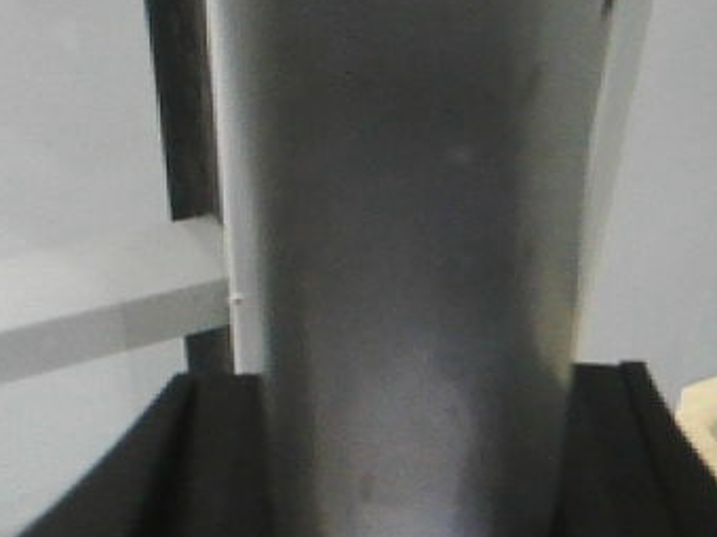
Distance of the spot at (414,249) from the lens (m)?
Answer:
0.082 m
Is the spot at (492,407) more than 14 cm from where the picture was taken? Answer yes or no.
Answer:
No
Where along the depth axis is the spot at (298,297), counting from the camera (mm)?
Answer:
85 mm
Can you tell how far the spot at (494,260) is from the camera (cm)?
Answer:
8.3 cm
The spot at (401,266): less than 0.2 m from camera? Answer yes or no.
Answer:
Yes
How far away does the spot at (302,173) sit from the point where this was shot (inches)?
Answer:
3.1 in
